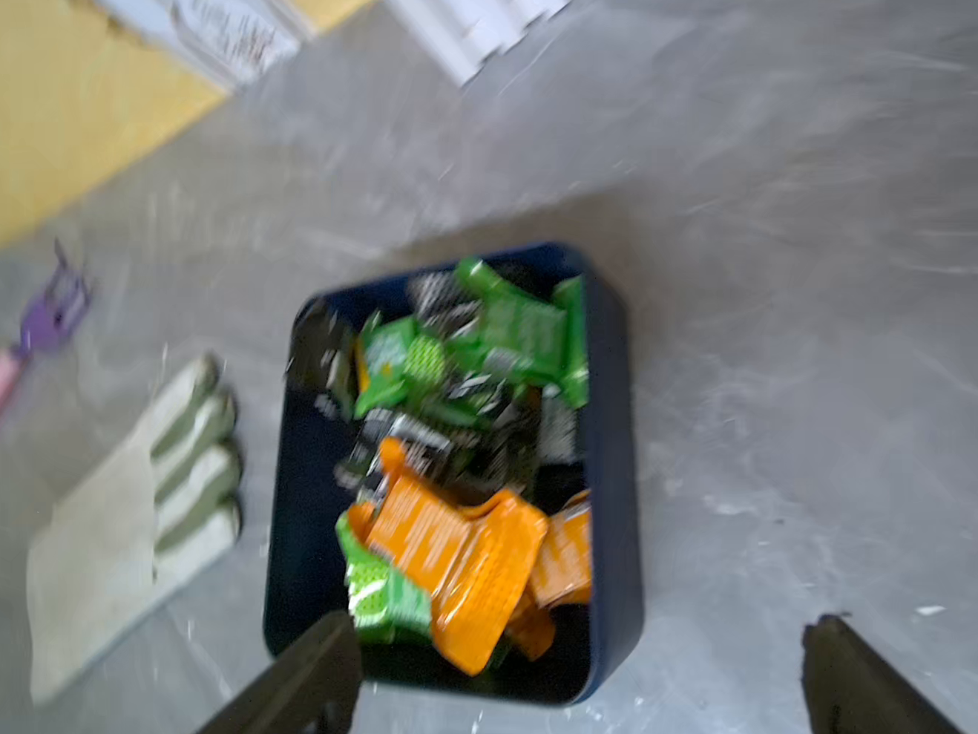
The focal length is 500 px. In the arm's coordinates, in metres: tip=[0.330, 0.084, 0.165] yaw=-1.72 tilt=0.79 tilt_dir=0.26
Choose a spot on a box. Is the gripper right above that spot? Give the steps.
Box: at (616, 447)
Spot straight below the gripper: (690, 551)
Error right in the picture ≈ -0.028 m
Error up in the picture ≈ 0.044 m
Picture right, in the arm's axes = (cos(yaw), sin(yaw)) = (cos(-1.72), sin(-1.72)) = (-0.149, -0.989)
Picture up, in the arm's axes = (-sin(yaw), cos(yaw)) = (0.989, -0.149)
Move = error right · picture right + error up · picture up = -0.028 · (-0.149, -0.989) + 0.044 · (0.989, -0.149) = (0.048, 0.021) m
New position = tip + move = (0.330, 0.084) + (0.048, 0.021) = (0.378, 0.105) m
Length of the move = √(0.048² + 0.021²) = 0.052 m
Lined up (within 0.02 m)? 0.052 ≥ 0.02, so no
